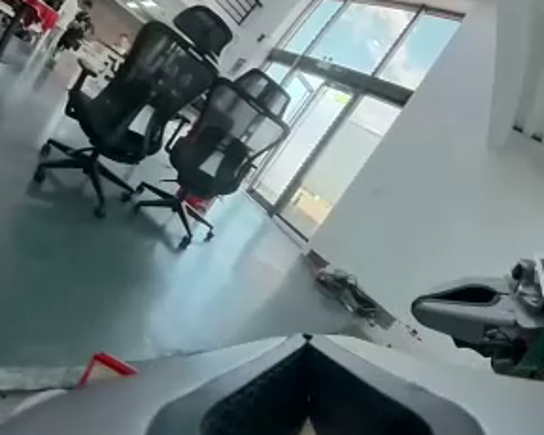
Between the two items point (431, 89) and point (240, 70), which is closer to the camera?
point (431, 89)

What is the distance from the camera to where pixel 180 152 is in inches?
65.79

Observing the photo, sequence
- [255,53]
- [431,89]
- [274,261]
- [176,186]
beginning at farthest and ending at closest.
[255,53] > [431,89] > [274,261] > [176,186]

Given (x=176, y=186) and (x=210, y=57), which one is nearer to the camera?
(x=210, y=57)

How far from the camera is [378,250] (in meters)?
3.124

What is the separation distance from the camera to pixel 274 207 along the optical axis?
14.759 ft

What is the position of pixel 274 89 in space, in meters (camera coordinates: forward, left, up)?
(1.450, -0.006, 0.685)

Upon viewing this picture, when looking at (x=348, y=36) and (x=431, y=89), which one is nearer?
(x=431, y=89)

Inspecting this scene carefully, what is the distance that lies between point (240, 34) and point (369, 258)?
574.2 cm

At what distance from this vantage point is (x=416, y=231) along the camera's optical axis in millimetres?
2919

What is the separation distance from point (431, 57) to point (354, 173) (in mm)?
2161

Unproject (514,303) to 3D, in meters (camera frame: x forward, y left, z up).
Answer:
(0.217, -0.232, -0.089)

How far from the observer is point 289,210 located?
14.351ft

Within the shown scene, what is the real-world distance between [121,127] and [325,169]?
3259 mm

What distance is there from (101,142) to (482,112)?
3698 mm

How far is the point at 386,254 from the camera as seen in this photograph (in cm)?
306.3

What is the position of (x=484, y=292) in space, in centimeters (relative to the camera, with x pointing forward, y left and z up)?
(24.9, -22.0, -8.3)

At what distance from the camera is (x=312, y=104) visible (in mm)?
4658

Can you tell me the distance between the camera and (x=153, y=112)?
1409 millimetres

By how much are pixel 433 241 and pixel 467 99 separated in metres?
1.815

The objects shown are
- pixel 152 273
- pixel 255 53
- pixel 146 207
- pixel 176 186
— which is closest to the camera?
pixel 152 273

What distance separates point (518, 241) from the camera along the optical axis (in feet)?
7.484

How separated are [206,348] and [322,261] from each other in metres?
2.526
